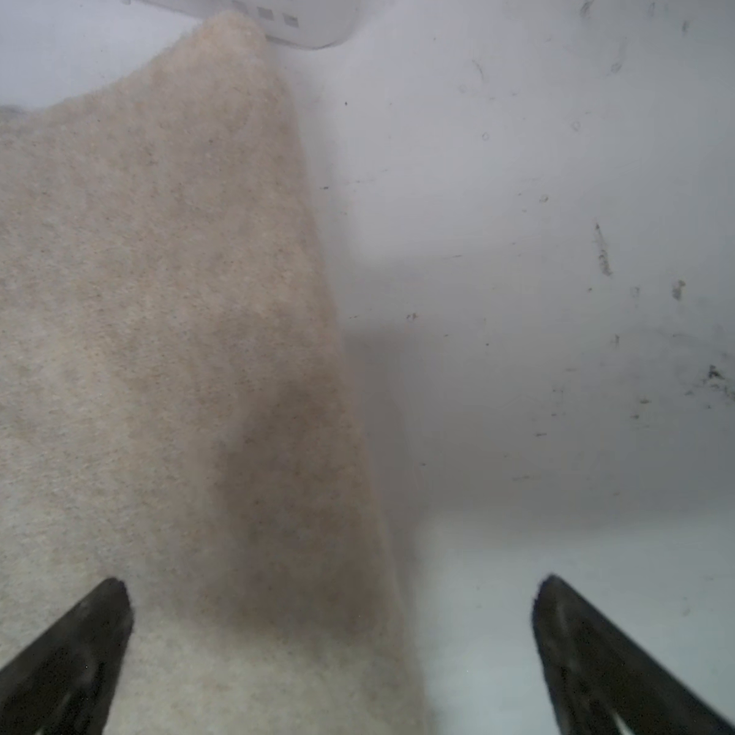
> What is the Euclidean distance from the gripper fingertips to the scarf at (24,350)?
Around 5.0 inches.
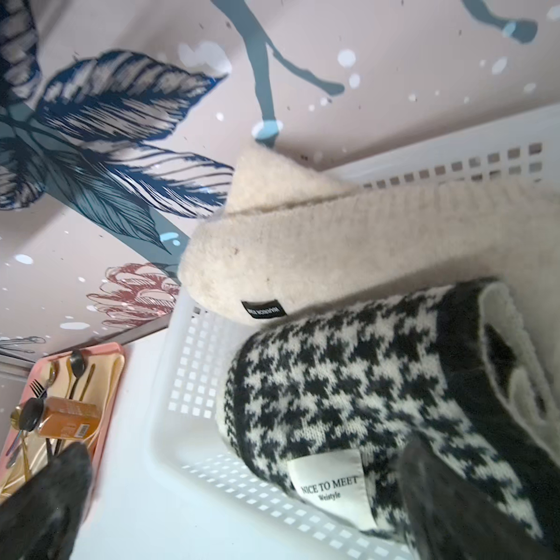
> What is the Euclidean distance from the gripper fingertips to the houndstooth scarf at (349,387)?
Around 4.6 inches.
